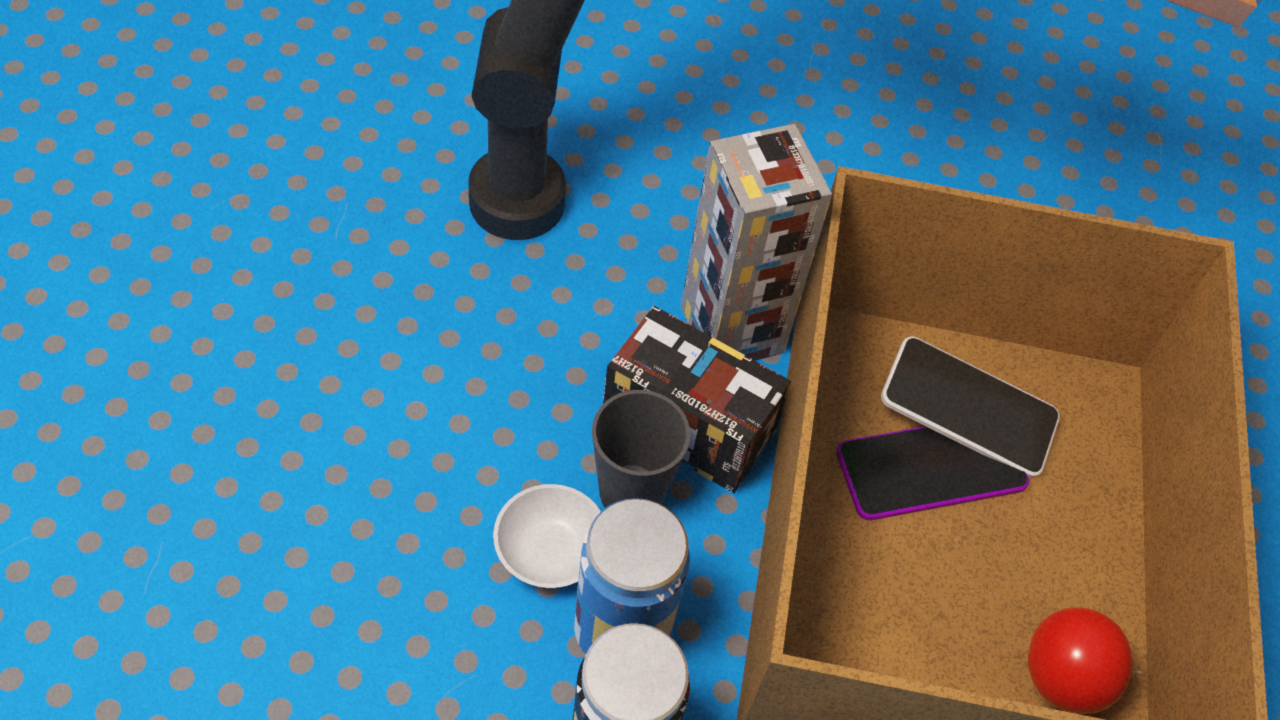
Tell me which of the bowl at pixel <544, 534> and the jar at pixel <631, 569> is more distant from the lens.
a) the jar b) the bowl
b) the bowl
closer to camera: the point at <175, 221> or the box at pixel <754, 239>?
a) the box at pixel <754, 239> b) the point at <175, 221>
a) the box at pixel <754, 239>
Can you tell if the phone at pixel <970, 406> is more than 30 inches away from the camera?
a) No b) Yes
b) Yes
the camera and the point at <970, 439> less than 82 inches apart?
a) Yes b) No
a) Yes
